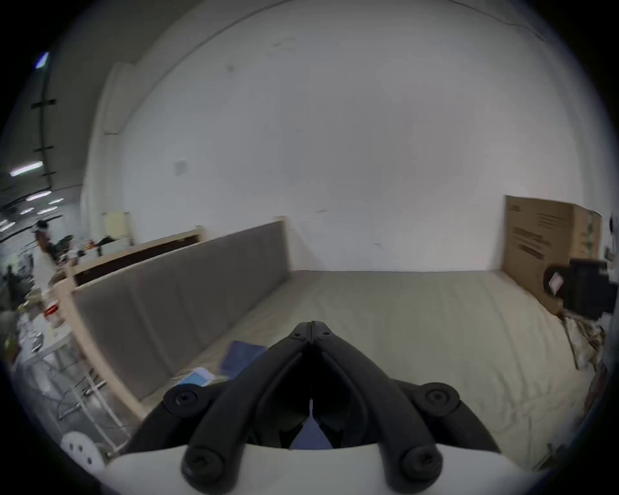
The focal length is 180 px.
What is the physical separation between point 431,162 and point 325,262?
0.919m

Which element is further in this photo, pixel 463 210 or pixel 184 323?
pixel 463 210

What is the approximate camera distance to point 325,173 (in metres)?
1.058

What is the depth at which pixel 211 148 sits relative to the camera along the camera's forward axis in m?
1.284

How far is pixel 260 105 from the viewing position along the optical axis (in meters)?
1.053

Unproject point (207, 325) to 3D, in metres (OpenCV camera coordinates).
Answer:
(-0.358, 0.269, 0.542)

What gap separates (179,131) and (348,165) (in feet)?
5.977

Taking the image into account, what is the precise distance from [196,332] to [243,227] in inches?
39.11

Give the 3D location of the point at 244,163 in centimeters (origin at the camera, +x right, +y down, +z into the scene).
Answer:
(-49.0, -63.3, 122.1)

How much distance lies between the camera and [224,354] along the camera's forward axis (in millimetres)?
512

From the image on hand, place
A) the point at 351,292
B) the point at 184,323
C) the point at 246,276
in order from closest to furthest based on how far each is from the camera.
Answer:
the point at 184,323 → the point at 246,276 → the point at 351,292

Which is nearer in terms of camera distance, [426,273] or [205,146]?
[426,273]

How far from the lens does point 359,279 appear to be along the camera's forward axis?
1013mm

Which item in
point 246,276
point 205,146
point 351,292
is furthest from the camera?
point 205,146

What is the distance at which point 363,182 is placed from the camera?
39.32 inches

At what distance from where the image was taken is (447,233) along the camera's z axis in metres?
0.890

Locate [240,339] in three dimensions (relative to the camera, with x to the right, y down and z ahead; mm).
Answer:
(-257, 338, 593)

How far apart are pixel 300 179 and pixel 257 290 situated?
72.5cm

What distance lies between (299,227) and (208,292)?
0.763 meters

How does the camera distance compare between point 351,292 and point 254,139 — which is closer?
point 351,292

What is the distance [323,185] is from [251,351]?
95.8cm

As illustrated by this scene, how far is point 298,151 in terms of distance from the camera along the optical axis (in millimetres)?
1073

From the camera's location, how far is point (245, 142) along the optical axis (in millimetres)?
1171
